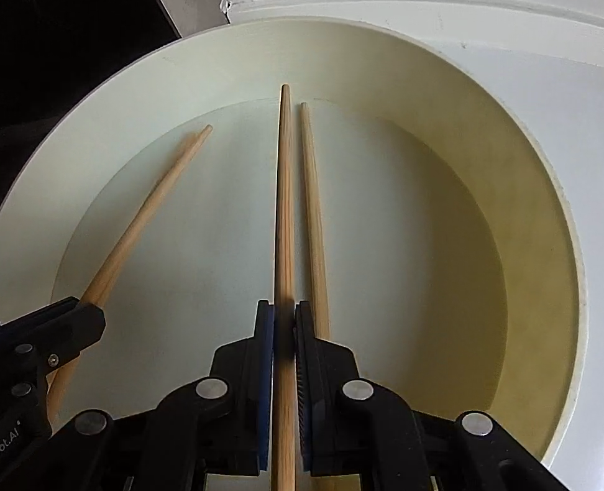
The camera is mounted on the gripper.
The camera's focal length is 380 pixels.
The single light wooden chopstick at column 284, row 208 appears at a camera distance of 6.5 inches.
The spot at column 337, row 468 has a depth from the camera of 2.6 inches.
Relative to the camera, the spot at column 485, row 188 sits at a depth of 6.4 inches.
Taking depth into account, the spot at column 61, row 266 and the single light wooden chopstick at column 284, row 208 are 6.3 inches apart.
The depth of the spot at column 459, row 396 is 5.7 inches.
